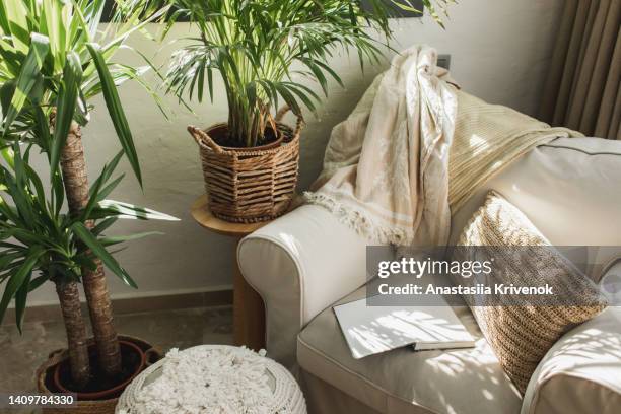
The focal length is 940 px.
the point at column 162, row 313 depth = 3362 mm
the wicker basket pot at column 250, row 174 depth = 2607 mm
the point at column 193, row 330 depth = 3273 mm
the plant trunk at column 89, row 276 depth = 2509 mm
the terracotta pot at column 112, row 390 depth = 2552 mm
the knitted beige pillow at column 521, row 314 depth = 2342 mm
